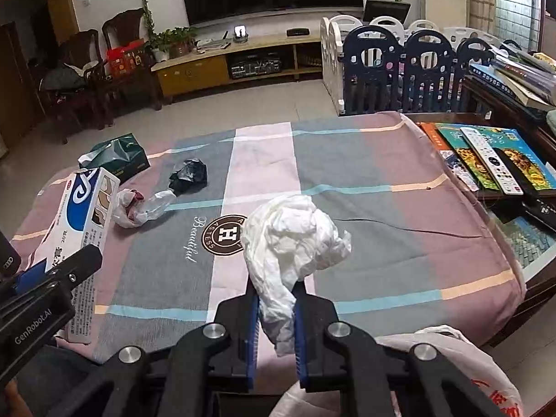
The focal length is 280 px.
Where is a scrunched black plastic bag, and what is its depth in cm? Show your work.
Location: (189, 176)
Opposite edges: (168, 181), (207, 170)
Span in pixels = √((207 − 168)² + (181 − 170)²) = 41 px
Real span ≈ 7.4 cm
Distance = focal length × real span ÷ span in pixels = 280 × 7.4 ÷ 41 = 50.5 cm
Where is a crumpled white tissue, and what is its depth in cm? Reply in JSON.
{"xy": [290, 237], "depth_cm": 11.4}
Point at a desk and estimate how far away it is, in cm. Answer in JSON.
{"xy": [395, 228], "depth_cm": 38.0}
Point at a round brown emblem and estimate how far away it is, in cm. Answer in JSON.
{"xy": [227, 234], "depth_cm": 41.4}
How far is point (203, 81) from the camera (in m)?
2.208
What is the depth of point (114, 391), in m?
0.050
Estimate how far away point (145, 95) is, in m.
2.583
